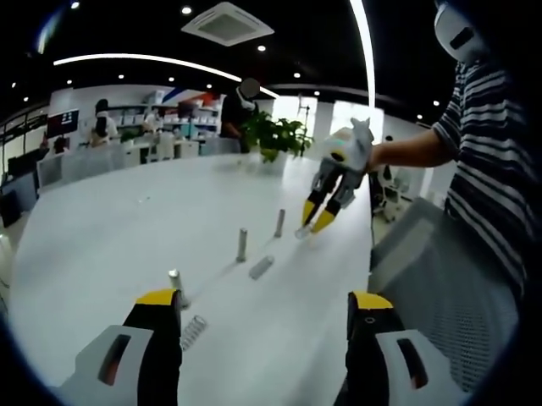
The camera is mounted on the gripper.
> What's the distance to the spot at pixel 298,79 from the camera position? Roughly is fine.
approximately 157 in
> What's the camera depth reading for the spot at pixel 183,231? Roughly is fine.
approximately 13 in
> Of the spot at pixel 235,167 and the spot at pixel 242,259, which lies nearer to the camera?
the spot at pixel 242,259
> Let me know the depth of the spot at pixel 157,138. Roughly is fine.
approximately 86 in
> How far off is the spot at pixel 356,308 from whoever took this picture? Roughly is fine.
approximately 3 in
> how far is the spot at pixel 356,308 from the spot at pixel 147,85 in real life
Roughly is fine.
approximately 218 in
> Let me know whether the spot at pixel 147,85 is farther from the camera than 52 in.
yes
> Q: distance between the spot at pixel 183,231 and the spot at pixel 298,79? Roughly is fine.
approximately 208 in
